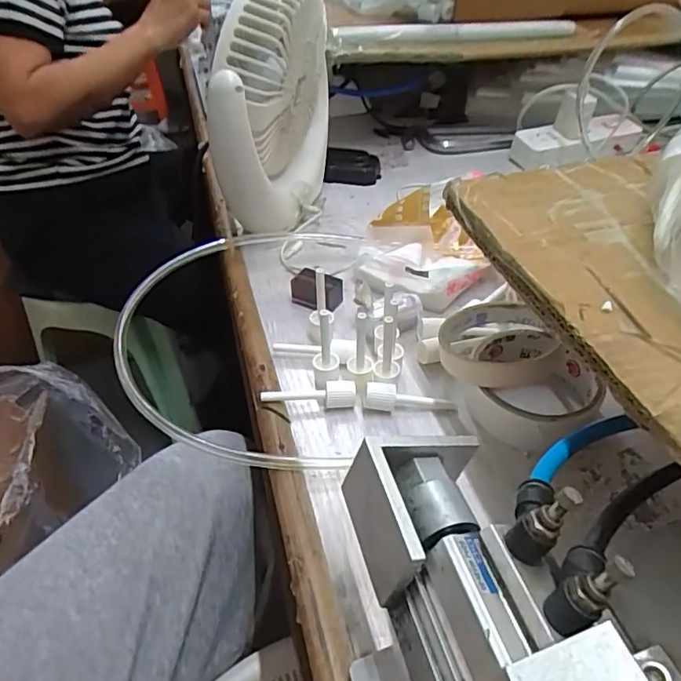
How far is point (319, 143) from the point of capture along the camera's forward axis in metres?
0.624

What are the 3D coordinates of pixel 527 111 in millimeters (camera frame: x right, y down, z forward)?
(229, -281, 676)

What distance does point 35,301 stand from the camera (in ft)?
3.201

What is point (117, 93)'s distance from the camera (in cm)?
84.7

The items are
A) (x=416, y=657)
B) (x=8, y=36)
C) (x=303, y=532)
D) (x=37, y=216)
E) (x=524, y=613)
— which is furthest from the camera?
(x=37, y=216)

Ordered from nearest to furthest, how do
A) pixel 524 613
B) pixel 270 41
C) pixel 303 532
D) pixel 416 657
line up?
pixel 524 613 → pixel 416 657 → pixel 303 532 → pixel 270 41

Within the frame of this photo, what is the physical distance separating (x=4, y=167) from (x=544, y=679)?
3.029 feet

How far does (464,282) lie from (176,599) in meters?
0.322

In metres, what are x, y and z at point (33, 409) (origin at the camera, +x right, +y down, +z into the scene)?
(-0.423, 0.095, 0.761)

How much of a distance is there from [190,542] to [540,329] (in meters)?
0.291

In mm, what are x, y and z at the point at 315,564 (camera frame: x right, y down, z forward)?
(-13, 120, 295)

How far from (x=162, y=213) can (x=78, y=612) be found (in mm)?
753

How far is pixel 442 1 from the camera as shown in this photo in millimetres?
704

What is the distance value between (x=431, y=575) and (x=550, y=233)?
0.189 meters

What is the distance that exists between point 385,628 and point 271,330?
0.249 meters

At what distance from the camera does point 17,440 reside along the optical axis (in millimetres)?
766

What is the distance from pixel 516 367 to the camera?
353 mm

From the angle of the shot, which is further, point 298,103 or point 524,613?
point 298,103

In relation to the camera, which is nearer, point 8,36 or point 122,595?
point 122,595

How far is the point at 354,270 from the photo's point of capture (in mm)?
497

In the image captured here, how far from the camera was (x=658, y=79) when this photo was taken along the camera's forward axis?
2.216 feet

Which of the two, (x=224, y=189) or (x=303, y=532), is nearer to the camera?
(x=303, y=532)

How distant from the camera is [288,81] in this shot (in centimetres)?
48.4
